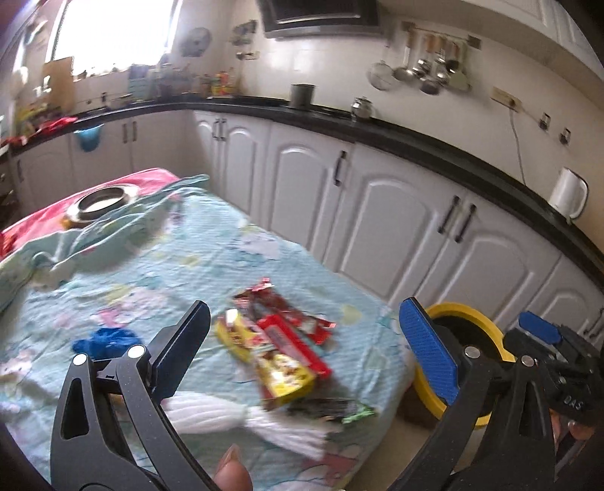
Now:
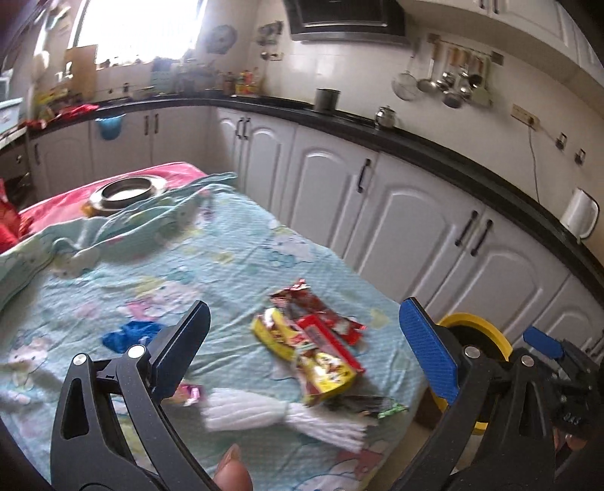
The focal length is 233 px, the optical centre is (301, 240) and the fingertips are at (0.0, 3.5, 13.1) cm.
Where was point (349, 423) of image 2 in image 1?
[309, 429]
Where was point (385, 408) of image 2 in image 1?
[350, 413]
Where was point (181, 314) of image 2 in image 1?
[148, 319]
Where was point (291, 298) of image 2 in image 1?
[255, 298]
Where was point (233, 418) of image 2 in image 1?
[190, 421]
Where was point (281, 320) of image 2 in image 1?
[240, 321]
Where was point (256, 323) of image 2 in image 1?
[219, 325]
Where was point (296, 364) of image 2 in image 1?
[255, 366]
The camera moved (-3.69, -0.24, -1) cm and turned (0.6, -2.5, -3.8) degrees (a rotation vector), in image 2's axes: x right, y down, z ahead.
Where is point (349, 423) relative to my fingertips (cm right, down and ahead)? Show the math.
Match in image 1: (309, 429)
Lens distortion: too large to triangulate
Estimated depth ≈ 14.5 cm
Right of the camera ≈ 3.9 cm
Down from the camera ≈ 15.1 cm
From the fingertips = (right, down, depth) − fingertips = (3.9, 15.1, 14.5) − (0.0, 3.5, 13.1) = (3.9, 11.6, 1.4) cm
Between the fingers? no
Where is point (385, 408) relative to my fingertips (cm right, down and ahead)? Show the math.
Match in image 1: (350, 413)
Lens distortion: too large to triangulate
Estimated depth ≈ 16.1 cm
Right of the camera ≈ 7.6 cm
Down from the camera ≈ 15.4 cm
From the fingertips = (right, down, depth) − fingertips = (7.6, 15.4, 16.1) − (0.0, 3.5, 13.1) = (7.6, 11.9, 3.0) cm
Between the fingers? no
